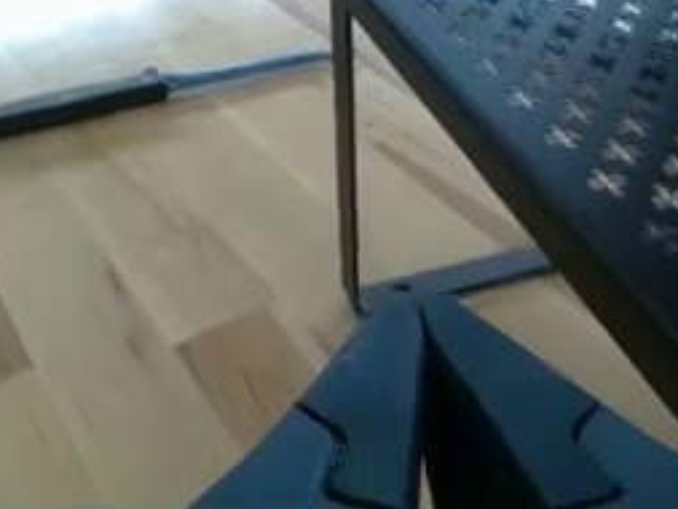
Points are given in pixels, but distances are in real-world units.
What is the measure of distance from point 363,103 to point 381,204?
0.089 metres

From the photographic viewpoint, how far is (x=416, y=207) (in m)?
0.379

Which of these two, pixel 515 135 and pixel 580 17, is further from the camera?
pixel 580 17

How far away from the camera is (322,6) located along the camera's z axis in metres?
0.544

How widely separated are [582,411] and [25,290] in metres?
0.303

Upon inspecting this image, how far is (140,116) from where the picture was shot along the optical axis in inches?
17.40

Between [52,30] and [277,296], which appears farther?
[52,30]

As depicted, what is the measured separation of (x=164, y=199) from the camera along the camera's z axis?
386 millimetres

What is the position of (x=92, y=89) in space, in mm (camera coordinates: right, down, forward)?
(-127, -85, 443)

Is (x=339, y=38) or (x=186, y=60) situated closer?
(x=339, y=38)

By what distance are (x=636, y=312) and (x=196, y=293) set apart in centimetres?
22.6

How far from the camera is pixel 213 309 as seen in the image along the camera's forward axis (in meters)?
0.332

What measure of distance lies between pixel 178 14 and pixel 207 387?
0.312 meters

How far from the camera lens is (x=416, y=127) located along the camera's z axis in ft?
1.410

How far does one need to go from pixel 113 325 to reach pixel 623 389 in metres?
0.182

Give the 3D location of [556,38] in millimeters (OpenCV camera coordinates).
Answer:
(50, -50, 196)

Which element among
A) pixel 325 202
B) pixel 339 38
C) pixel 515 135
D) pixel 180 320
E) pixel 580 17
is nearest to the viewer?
pixel 515 135

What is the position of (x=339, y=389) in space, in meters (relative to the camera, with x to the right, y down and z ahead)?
(0.000, 0.012, 0.079)

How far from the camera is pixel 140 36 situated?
514 mm

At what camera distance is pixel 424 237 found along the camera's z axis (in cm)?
36.2

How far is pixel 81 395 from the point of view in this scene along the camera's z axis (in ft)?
0.985

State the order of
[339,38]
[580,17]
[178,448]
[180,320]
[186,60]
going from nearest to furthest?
1. [580,17]
2. [339,38]
3. [178,448]
4. [180,320]
5. [186,60]
